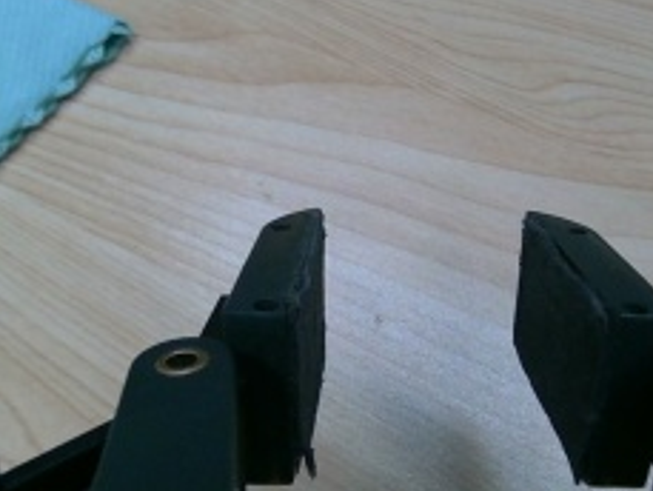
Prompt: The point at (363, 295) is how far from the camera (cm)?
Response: 14.6 centimetres

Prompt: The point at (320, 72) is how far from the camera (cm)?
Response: 18.9 centimetres

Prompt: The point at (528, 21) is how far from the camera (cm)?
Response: 19.7 centimetres

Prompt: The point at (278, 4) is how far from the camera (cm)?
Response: 21.0 centimetres

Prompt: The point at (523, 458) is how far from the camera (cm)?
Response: 12.3 centimetres

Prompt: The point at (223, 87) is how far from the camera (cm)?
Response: 18.9 centimetres

